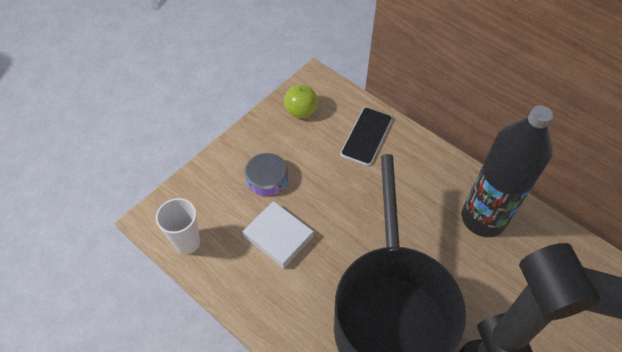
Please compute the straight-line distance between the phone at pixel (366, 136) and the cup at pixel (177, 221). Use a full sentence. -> The vector from the phone at pixel (366, 136) to the cup at pixel (177, 221) has a length of 422 mm.
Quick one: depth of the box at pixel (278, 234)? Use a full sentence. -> The picture puts the box at pixel (278, 234) at a depth of 1007 mm.
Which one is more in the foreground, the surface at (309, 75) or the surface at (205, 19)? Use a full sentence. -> Measured from the camera, the closer of the surface at (309, 75) and the surface at (205, 19) is the surface at (309, 75).
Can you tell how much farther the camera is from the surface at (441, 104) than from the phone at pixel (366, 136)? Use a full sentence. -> From the camera, the surface at (441, 104) is more distant than the phone at pixel (366, 136) by 340 mm.
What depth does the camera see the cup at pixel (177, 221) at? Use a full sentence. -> The cup at pixel (177, 221) sits 997 mm from the camera.
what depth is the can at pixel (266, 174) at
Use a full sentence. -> The picture puts the can at pixel (266, 174) at a depth of 1065 mm.
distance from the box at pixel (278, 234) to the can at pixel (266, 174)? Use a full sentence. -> The distance of the box at pixel (278, 234) from the can at pixel (266, 174) is about 128 mm.
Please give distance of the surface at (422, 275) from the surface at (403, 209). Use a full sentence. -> The segment joining the surface at (422, 275) and the surface at (403, 209) has a length of 164 mm.
